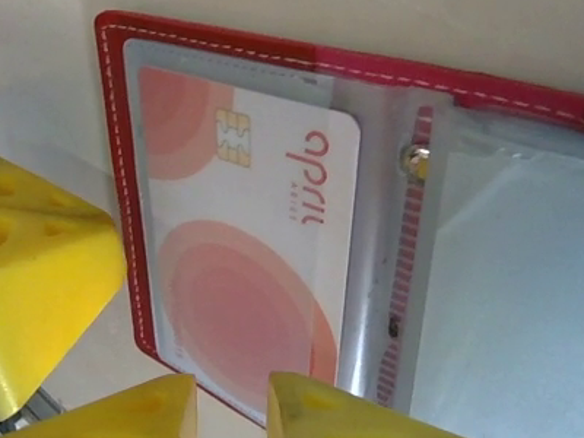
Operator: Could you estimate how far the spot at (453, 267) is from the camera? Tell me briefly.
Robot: Roughly 10 centimeters.
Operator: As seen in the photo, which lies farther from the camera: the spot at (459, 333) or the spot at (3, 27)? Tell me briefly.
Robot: The spot at (3, 27), I'd say.
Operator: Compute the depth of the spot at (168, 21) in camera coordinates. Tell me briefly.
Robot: 12 centimeters or so.
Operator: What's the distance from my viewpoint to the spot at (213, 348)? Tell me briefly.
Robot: Roughly 16 centimeters.
